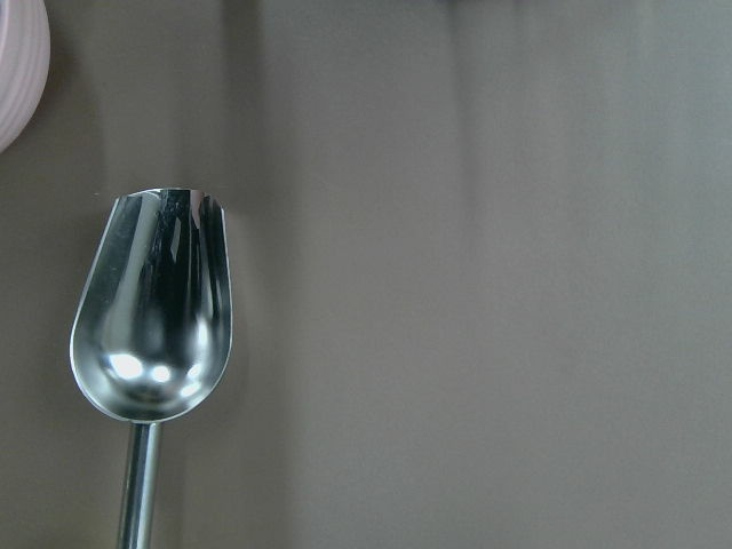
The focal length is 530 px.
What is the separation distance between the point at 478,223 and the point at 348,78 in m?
0.13

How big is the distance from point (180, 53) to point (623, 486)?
1.374ft

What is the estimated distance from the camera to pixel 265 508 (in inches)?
14.36

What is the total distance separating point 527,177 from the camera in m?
0.35

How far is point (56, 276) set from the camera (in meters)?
0.36

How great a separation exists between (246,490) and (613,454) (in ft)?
0.83

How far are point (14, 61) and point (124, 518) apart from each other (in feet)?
0.87

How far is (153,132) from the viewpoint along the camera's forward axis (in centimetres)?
35.3

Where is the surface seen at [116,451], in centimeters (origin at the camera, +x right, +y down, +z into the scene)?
(-17.3, 12.3, 36.4)

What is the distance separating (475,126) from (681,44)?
0.14 m

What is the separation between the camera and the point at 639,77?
1.141 feet

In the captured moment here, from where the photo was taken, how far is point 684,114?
34.8cm

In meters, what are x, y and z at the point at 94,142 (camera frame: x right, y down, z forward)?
(-0.183, -0.087, 0.354)

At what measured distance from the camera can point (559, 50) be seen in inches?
13.69

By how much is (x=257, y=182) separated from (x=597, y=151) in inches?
8.92

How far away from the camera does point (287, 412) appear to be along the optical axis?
1.186 feet

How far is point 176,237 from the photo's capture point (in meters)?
0.33

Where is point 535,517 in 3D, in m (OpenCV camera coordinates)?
(0.116, 0.168, 0.363)
